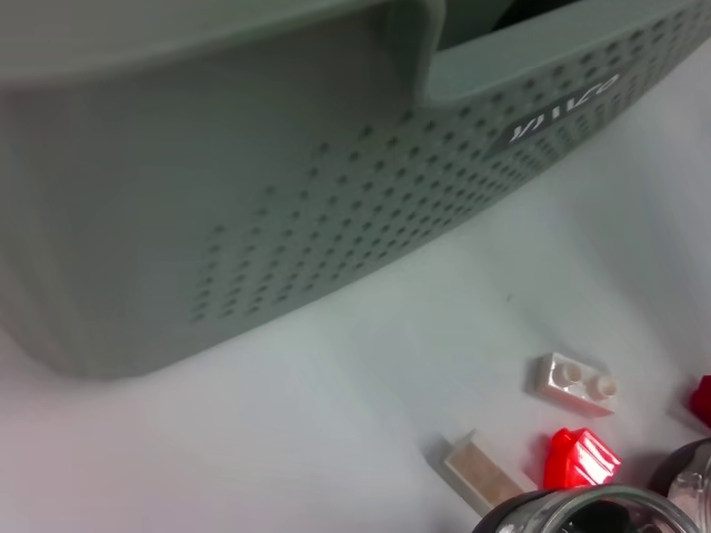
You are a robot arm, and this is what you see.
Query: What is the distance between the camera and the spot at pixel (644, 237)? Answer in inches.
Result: Somewhere near 12.9 inches.
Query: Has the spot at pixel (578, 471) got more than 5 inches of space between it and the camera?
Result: Yes
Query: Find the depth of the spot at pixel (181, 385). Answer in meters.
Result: I'd estimate 0.242 meters.
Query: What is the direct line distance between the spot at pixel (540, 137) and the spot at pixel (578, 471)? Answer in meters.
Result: Straight line: 0.128 meters.
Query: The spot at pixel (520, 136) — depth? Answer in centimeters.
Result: Depth: 20.0 centimeters.
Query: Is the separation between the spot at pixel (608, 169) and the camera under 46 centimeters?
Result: Yes
